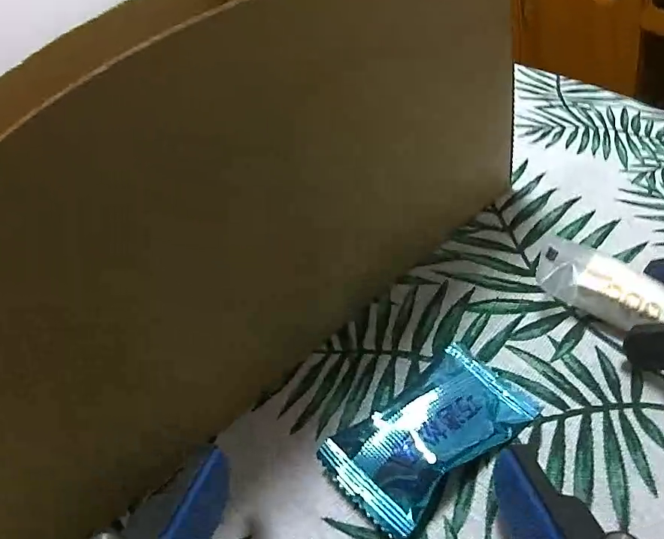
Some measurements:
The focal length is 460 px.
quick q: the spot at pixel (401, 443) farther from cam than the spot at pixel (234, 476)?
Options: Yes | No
No

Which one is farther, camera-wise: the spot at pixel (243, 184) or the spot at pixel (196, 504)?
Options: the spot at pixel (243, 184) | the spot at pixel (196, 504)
the spot at pixel (243, 184)

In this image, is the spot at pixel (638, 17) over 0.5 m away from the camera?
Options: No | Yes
Yes

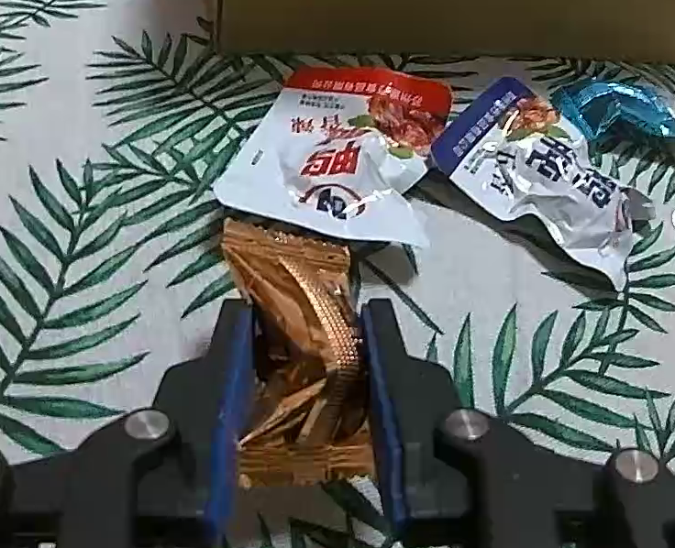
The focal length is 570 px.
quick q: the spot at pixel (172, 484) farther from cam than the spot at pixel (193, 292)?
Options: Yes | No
No

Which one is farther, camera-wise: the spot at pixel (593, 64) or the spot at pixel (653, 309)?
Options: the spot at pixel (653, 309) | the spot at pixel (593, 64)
the spot at pixel (593, 64)

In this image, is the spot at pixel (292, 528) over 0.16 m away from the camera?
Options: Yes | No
No

